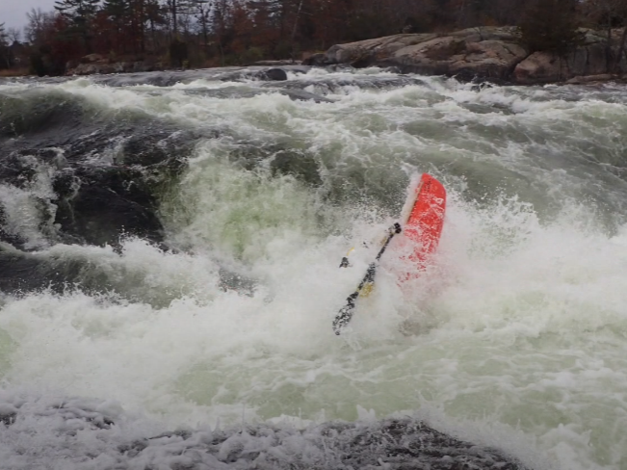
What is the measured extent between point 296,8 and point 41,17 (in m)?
40.8

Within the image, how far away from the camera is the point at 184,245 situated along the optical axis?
609cm

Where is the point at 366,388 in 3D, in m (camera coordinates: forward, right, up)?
(3.79, 0.31, -0.92)

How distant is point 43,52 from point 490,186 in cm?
3688

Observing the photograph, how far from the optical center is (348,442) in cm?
310

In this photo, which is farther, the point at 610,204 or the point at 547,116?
the point at 547,116

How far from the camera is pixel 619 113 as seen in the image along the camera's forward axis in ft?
32.4

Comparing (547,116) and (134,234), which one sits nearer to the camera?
(134,234)

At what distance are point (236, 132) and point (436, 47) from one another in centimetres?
1578

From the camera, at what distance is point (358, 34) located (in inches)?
1221

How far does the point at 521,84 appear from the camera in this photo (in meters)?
18.0

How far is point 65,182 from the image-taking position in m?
6.53

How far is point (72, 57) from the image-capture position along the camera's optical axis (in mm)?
38000

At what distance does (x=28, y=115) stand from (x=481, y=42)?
16.2m

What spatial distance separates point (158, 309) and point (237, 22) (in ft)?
125

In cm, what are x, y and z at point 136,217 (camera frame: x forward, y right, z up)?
(629, -180, 18)

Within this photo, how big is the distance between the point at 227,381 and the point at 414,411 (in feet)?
3.73

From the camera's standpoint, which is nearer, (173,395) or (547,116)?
(173,395)

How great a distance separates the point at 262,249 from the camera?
19.7 ft

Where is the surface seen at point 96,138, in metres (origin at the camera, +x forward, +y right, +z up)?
(7.40, -2.61, 1.16)

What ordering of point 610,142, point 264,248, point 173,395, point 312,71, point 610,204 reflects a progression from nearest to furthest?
point 173,395 < point 264,248 < point 610,204 < point 610,142 < point 312,71

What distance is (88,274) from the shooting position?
5205 mm

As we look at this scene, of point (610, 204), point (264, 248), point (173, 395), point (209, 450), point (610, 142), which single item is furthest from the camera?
point (610, 142)
